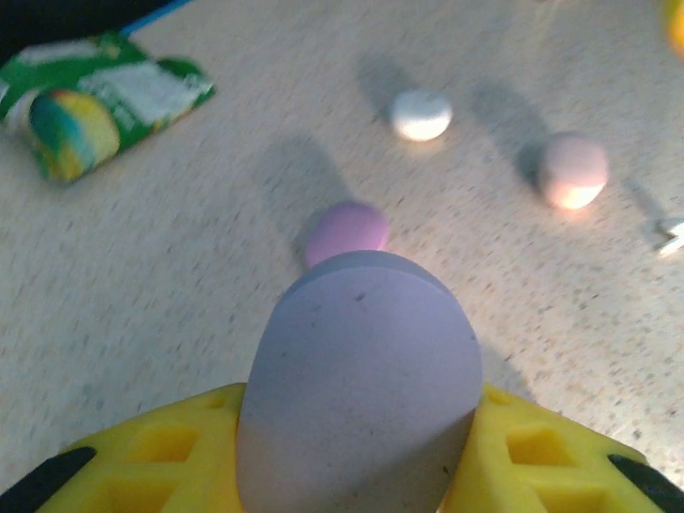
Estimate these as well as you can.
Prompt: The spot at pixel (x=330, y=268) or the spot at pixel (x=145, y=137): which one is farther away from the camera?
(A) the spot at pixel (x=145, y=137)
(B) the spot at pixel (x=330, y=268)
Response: (A)

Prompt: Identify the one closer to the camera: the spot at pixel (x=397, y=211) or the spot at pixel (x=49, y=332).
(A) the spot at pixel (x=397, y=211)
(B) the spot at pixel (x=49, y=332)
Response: (B)

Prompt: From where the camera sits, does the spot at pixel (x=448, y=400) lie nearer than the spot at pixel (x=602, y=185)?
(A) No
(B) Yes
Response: (B)

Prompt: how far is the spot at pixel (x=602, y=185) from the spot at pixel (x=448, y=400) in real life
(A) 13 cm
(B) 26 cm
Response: (B)

